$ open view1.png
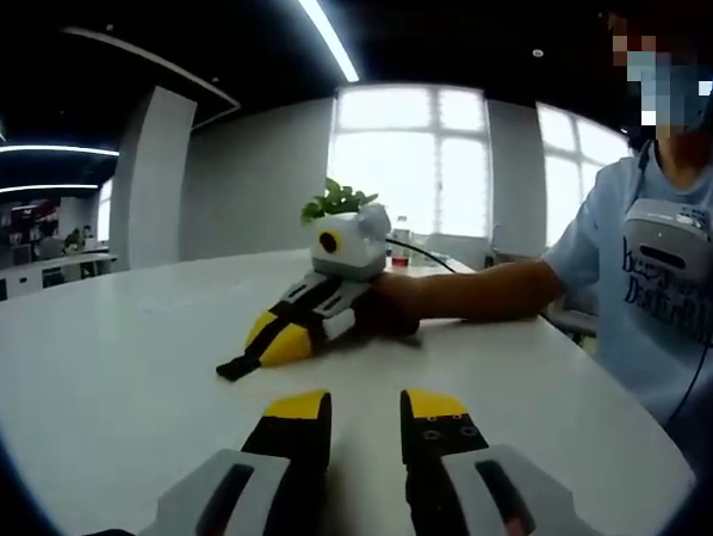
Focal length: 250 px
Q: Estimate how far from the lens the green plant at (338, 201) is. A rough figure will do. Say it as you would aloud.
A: one hundred five centimetres
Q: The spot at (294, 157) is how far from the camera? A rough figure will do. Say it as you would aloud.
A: two hundred thirty-three centimetres
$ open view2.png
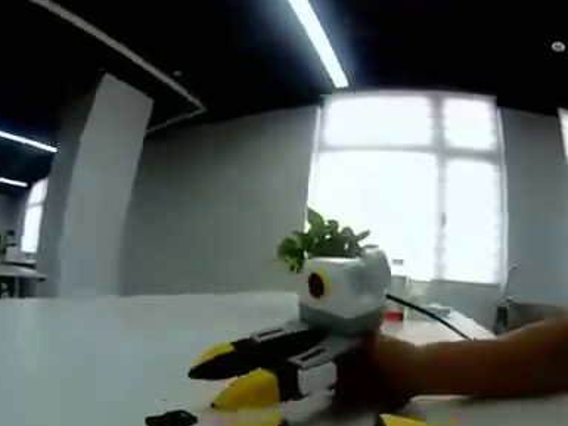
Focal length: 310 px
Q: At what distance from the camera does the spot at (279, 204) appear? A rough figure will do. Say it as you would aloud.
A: two hundred fifty-five centimetres
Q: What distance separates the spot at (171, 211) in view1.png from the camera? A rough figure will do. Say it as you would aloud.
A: two hundred ten centimetres
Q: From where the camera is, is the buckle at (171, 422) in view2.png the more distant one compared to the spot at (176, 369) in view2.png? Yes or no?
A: no
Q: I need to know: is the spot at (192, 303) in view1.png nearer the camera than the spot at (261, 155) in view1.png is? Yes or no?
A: yes
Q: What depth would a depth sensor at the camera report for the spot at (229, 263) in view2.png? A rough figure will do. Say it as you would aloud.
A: two hundred sixty-two centimetres
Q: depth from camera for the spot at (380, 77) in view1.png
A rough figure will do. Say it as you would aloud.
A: two hundred two centimetres
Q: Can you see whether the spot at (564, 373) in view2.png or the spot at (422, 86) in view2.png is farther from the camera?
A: the spot at (422, 86) in view2.png
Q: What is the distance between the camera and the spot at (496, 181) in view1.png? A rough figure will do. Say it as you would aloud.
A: one hundred eighty-five centimetres
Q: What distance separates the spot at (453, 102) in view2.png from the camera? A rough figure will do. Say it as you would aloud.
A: two hundred seventeen centimetres
